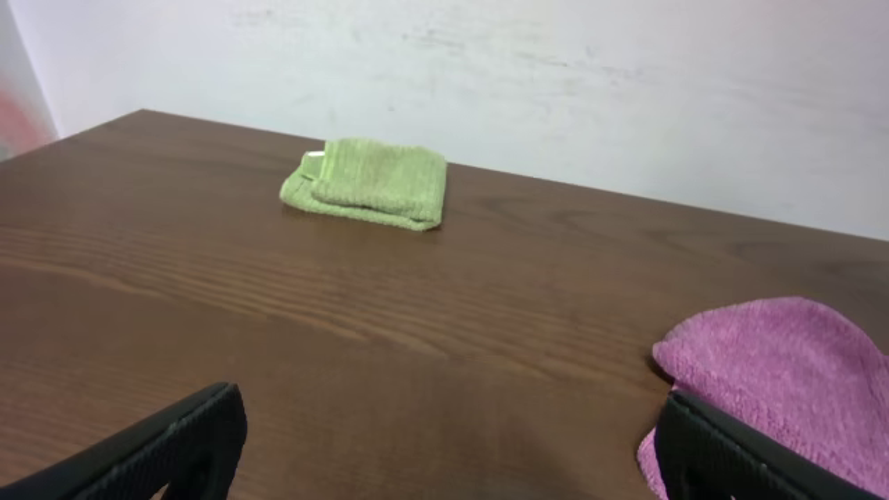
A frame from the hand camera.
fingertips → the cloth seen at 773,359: 36.9 cm
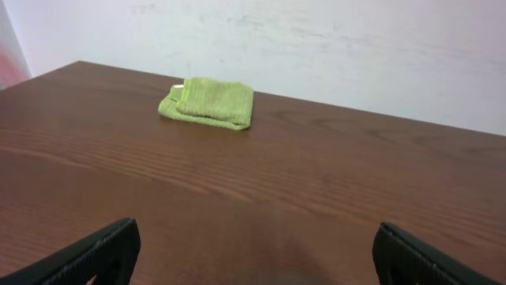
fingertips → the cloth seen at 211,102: 40.8 cm
